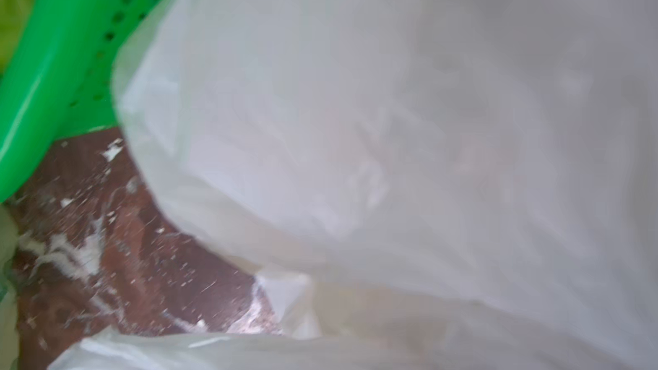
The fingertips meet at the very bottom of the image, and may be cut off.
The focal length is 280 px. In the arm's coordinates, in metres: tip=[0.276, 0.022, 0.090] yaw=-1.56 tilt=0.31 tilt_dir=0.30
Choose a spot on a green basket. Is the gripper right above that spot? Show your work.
Green basket: at (48, 101)
Spot straight below the gripper: (357, 261)
Error right in the picture ≈ -0.083 m
Error up in the picture ≈ 0.078 m
Picture right, in the arm's axes = (cos(yaw), sin(yaw)) = (cos(-1.56), sin(-1.56)) = (0.011, -1.000)
Picture up, in the arm's axes = (-sin(yaw), cos(yaw)) = (1.000, 0.011)
Move = error right × picture right + error up × picture up = -0.083 × (0.011, -1.000) + 0.078 × (1.000, 0.011) = (0.077, 0.084) m
Target = tip + move = (0.276, 0.022) + (0.077, 0.084) = (0.353, 0.106) m
Distance to move = √(0.077² + 0.084²) = 0.114 m
Lined up (within 0.02 m)? 0.114 ≥ 0.02, so no
